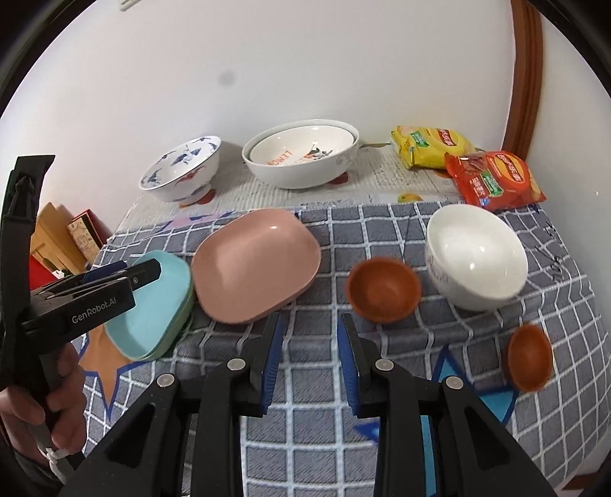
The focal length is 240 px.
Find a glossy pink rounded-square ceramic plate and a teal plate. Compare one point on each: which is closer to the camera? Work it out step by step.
Glossy pink rounded-square ceramic plate: pixel (259, 261), depth ≈ 28.0 cm
Teal plate: pixel (138, 332), depth ≈ 23.6 cm
Depths: 23.6 < 28.0
Closer to the camera: teal plate
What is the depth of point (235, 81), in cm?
34.5
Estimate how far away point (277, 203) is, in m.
0.35
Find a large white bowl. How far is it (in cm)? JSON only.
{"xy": [302, 154], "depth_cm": 42.2}
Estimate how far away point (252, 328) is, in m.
0.23
